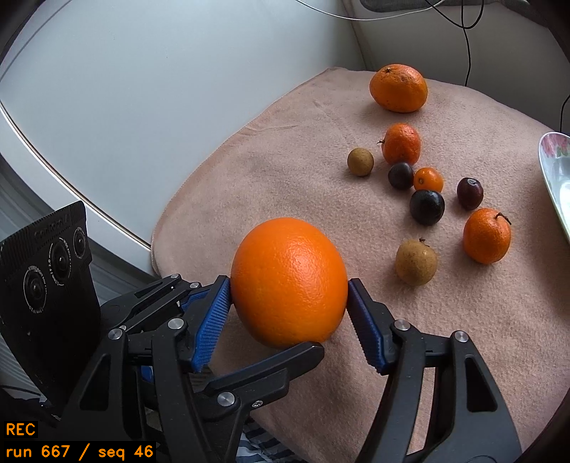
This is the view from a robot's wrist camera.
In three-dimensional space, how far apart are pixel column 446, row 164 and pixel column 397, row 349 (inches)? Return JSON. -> {"value_in": 6.8}
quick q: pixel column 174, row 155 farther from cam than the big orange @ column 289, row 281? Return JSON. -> {"value": true}
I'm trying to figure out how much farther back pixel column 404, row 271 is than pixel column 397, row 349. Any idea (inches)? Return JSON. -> {"value_in": 2.0}
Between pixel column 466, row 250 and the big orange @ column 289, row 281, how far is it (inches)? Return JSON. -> {"value_in": 4.7}
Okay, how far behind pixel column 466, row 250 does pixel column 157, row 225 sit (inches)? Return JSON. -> {"value_in": 7.1}
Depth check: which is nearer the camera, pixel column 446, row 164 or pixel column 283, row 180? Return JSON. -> {"value": "pixel column 446, row 164"}
